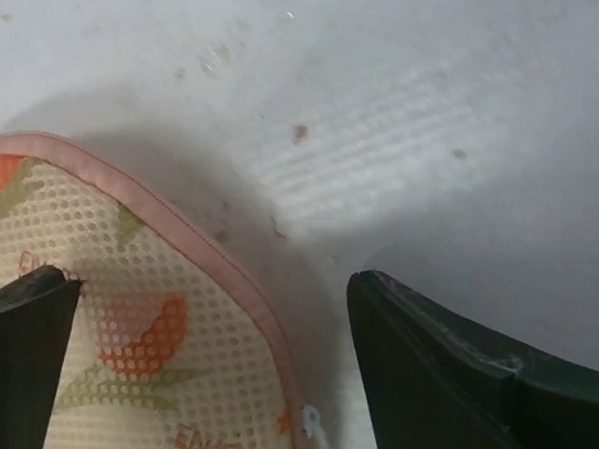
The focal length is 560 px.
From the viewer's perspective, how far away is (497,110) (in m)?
0.140

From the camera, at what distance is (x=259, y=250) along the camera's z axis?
16.9 centimetres

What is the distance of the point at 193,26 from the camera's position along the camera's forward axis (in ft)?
0.553

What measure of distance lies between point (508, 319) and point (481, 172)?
0.120ft

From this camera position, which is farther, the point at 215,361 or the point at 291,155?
the point at 291,155

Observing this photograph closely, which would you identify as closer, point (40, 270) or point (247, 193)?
point (40, 270)

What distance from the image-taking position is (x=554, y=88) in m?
0.135

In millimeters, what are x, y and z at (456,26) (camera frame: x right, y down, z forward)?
(38, -49, 141)

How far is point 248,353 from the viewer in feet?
0.465

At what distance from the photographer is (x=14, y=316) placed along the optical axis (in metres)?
0.103

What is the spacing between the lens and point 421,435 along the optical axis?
0.343ft

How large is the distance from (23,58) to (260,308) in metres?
0.138

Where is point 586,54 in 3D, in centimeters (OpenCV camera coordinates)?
(6.3, -3.8, 13.2)

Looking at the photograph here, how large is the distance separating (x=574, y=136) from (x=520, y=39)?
1.01 inches

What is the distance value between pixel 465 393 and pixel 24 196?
122 millimetres

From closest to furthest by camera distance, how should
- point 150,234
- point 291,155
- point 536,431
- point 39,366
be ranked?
point 536,431
point 39,366
point 150,234
point 291,155

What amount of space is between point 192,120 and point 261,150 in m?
0.026

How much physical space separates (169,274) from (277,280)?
0.038 metres

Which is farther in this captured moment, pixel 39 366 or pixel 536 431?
pixel 39 366

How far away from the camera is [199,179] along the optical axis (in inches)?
6.85

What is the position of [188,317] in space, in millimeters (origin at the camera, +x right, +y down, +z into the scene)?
(-29, 24, 140)

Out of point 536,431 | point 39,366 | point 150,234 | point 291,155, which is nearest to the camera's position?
point 536,431

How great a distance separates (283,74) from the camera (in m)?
0.159
